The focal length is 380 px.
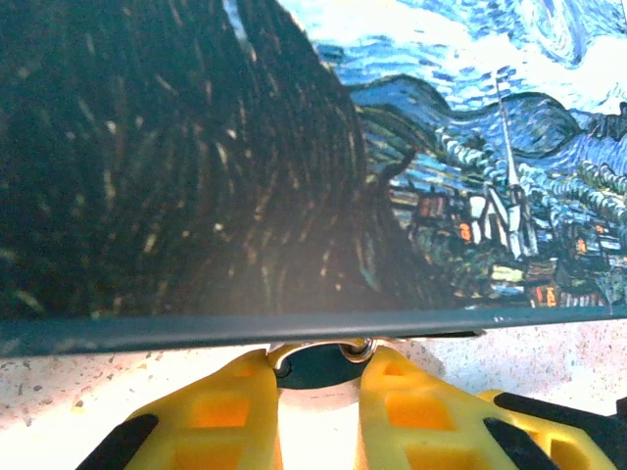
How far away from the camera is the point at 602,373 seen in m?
0.261

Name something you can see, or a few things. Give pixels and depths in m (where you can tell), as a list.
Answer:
- swirl-painted tin (412, 147): 0.067 m
- padlock (318, 415)

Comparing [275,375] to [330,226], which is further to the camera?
[275,375]

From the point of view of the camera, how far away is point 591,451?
11.1cm

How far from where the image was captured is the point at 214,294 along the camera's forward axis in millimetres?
51

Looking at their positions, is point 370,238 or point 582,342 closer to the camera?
point 370,238

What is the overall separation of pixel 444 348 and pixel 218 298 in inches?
6.36

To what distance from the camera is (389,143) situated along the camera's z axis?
2.56 inches

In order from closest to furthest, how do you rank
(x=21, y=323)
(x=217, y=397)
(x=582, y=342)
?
(x=21, y=323)
(x=217, y=397)
(x=582, y=342)

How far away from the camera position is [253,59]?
5.7 cm

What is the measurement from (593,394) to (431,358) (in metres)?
0.158

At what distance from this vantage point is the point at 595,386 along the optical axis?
255 mm

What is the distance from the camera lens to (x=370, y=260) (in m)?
0.060

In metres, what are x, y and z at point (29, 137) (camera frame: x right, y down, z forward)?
(-0.035, -0.012, 0.046)

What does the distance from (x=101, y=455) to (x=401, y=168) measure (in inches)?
2.44

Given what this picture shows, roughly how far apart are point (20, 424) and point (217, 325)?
9.5 cm

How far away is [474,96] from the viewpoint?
0.075 m

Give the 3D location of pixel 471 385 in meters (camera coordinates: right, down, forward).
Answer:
(0.081, 0.077, 0.194)
